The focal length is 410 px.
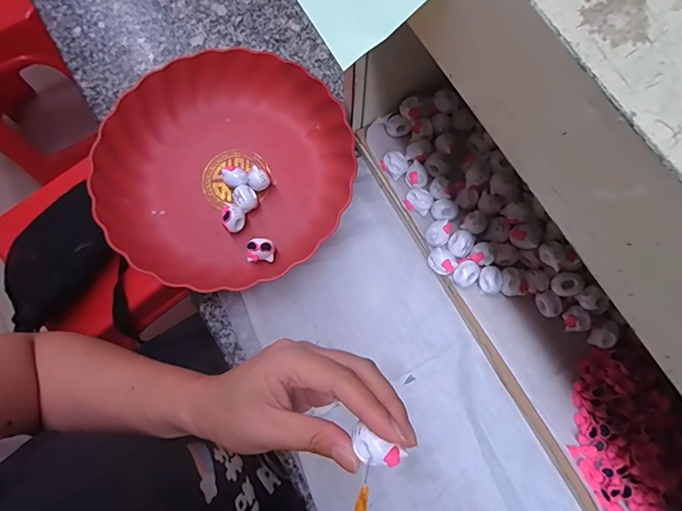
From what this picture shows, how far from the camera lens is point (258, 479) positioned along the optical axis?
0.357 metres

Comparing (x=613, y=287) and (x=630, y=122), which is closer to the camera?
(x=630, y=122)

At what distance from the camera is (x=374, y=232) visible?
0.415m

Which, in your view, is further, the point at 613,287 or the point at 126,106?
the point at 126,106

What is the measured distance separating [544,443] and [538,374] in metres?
0.058

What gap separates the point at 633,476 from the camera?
0.336 meters

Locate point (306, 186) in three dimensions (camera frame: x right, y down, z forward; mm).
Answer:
(-37, -72, 431)

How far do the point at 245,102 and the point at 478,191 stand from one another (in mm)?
265

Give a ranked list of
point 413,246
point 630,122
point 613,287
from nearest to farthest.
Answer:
point 630,122
point 613,287
point 413,246

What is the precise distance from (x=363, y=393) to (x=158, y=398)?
14.3 cm

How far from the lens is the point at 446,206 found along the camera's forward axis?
39.2 centimetres

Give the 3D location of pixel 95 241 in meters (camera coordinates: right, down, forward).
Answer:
(-0.379, -0.021, 0.638)

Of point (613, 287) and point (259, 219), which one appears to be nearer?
point (613, 287)

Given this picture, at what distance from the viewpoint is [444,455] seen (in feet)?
1.183

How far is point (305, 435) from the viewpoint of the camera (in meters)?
0.210

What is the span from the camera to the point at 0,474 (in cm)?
20.2

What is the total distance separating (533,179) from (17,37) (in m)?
1.077

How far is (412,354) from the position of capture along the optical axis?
0.386m

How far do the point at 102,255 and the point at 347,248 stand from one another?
436 mm

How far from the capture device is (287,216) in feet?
1.393

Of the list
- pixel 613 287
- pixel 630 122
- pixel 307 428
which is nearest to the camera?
pixel 630 122

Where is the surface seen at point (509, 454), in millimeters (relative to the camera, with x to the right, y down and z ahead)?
(149, 175, 364)

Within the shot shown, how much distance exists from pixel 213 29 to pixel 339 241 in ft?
0.991
